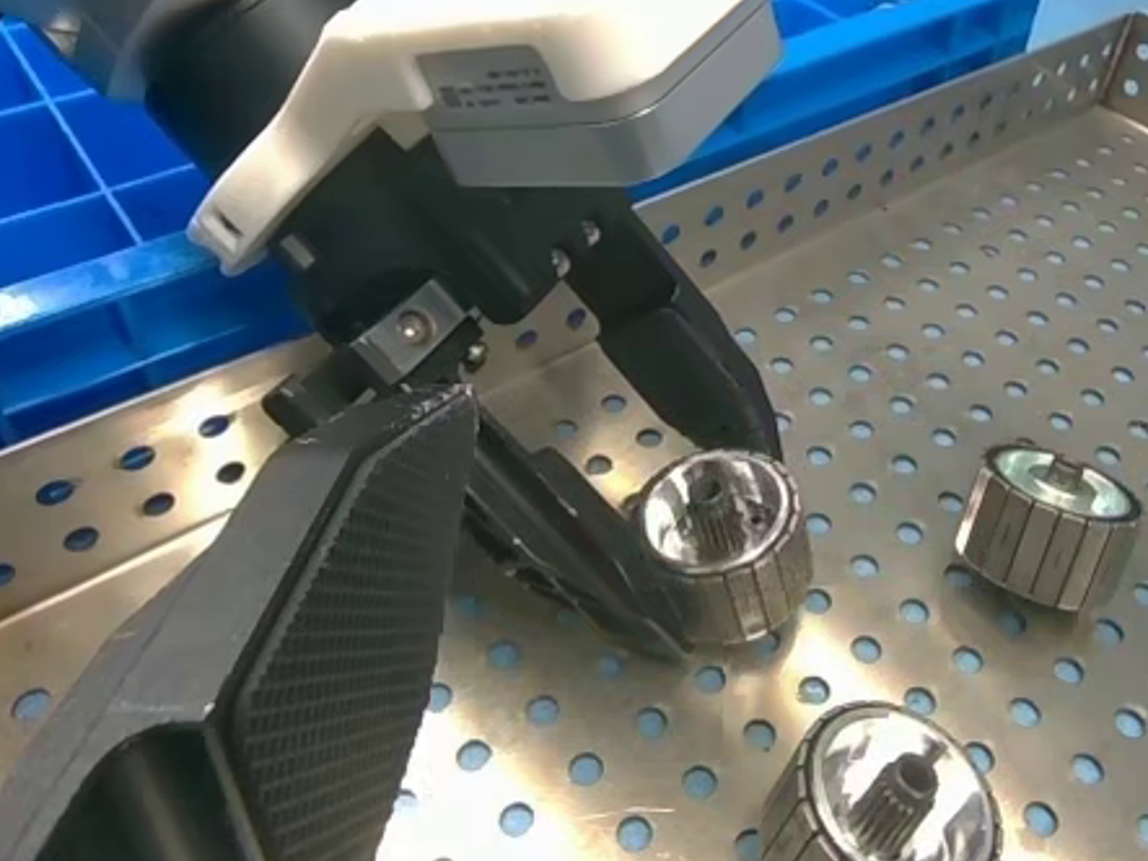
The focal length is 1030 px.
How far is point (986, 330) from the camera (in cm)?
30.8
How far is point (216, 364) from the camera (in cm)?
22.8
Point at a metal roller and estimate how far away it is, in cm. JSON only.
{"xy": [1048, 527], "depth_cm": 21.5}
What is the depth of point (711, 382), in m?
0.239
